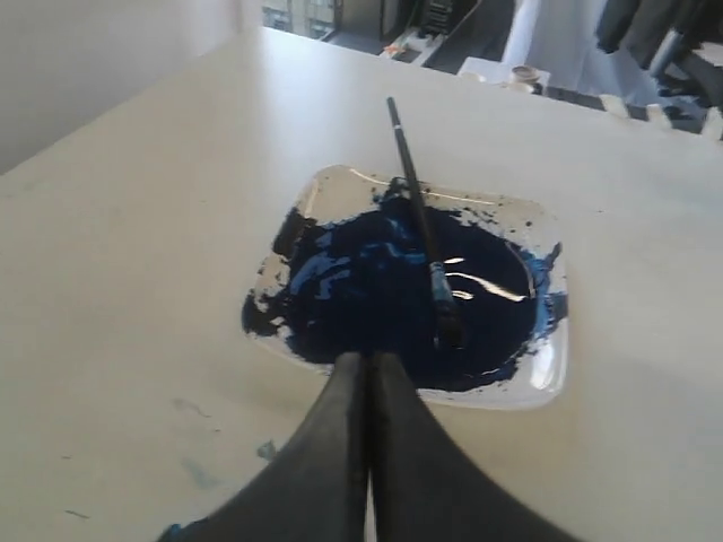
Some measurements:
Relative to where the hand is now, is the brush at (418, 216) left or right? right
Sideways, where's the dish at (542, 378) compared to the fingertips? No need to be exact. 12 centimetres right
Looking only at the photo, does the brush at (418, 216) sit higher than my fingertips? yes
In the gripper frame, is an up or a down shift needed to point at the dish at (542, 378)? down
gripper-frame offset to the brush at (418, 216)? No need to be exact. 5 centimetres right / 8 centimetres down / 38 centimetres forward
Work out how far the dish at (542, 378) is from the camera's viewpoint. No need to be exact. 39 centimetres
